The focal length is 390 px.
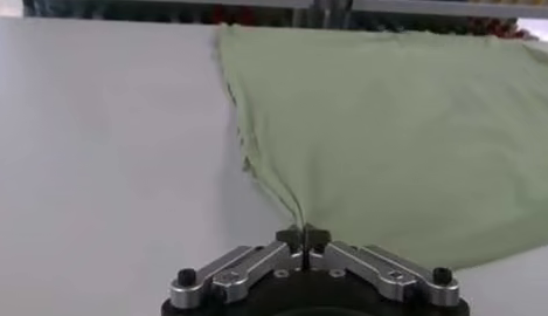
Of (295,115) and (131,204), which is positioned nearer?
(131,204)

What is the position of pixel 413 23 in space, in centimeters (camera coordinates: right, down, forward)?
(51.7, -49.7, 140.4)

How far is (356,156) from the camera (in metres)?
0.331

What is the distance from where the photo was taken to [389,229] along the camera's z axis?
0.896 ft

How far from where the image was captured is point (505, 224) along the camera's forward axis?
0.923 ft

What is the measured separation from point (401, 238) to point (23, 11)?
1358 mm

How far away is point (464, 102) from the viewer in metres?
0.433

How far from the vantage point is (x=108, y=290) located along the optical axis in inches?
8.87

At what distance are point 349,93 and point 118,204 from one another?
26.5cm

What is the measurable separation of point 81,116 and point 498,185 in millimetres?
377

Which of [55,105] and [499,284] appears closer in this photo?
[499,284]

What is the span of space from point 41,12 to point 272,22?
725 millimetres

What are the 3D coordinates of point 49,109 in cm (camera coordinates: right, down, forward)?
(-21.6, -4.7, 37.0)

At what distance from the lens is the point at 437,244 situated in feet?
0.887

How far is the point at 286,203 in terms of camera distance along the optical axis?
11.06 inches

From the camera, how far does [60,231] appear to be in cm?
25.7

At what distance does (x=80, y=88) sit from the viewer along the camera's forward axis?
0.405 meters

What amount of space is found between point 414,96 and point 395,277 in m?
0.305

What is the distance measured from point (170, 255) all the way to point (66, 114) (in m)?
0.204

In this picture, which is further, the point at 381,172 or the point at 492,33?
the point at 492,33

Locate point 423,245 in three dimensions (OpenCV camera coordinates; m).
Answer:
(0.104, 0.060, 0.268)

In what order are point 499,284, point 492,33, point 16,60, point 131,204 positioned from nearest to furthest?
point 499,284, point 131,204, point 16,60, point 492,33

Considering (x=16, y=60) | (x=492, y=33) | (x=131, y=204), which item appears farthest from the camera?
(x=492, y=33)
